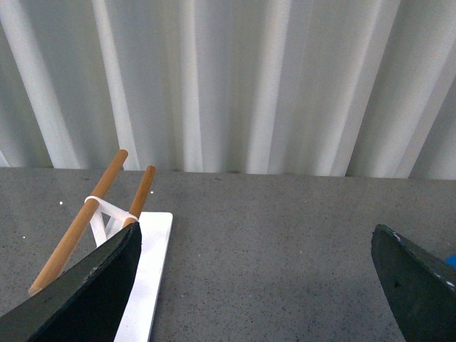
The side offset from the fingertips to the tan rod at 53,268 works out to 16.3 cm left.
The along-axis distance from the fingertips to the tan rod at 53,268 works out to 9.8 cm.
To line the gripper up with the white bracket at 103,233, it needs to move 16.7 cm left.
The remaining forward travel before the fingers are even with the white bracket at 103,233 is 20.0 cm.
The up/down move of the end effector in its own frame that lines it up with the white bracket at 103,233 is 17.7 cm down.
